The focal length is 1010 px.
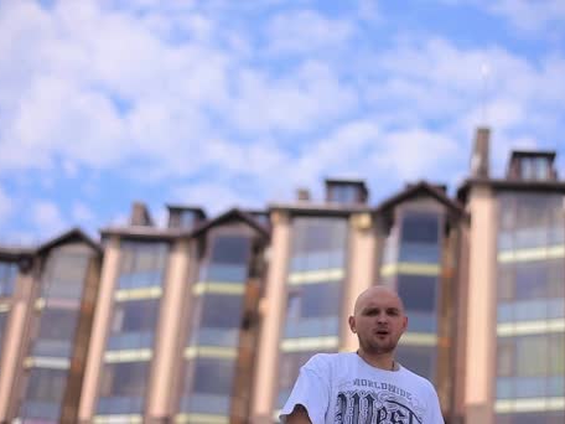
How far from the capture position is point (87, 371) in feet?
155

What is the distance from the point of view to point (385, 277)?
1671 inches

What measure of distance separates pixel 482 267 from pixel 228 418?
1254cm

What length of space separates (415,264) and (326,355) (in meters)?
37.3

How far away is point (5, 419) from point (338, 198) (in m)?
18.5

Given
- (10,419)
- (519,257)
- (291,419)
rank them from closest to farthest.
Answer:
(291,419) < (519,257) < (10,419)

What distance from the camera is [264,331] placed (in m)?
44.3

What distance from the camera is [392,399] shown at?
16.4 feet

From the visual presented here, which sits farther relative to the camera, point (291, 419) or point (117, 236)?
point (117, 236)

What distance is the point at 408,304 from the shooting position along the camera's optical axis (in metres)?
41.6

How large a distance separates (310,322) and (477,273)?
753 cm

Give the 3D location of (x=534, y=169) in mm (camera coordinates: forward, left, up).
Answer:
(43018, -10804, 1832)

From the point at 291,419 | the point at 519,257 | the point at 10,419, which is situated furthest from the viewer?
the point at 10,419

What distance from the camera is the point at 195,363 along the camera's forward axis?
44.4 metres

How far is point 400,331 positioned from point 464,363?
3540cm

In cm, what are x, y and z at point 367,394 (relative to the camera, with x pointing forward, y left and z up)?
(495, -42, -90)

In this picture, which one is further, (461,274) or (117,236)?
(117,236)

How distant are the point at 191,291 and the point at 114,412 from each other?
6.32 m

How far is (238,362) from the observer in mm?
44315

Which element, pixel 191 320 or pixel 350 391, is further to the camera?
pixel 191 320

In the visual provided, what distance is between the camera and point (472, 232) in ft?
136

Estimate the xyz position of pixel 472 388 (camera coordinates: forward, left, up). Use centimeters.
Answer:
(3858, -729, -677)

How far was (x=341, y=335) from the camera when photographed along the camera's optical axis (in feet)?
139
